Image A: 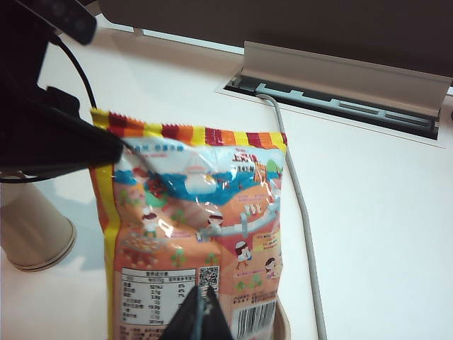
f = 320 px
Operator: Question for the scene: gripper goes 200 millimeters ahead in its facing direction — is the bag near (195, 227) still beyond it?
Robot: no
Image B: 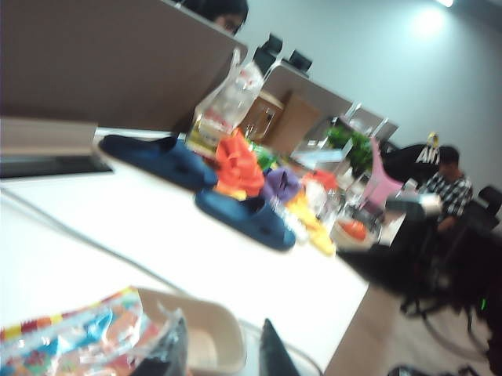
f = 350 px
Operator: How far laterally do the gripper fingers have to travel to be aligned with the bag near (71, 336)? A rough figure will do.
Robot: left 129 millimeters
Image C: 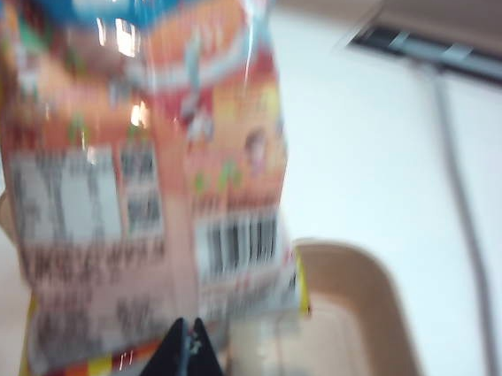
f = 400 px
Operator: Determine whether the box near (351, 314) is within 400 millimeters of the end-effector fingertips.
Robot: yes
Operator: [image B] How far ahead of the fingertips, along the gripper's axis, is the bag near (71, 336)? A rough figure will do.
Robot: 112 millimeters
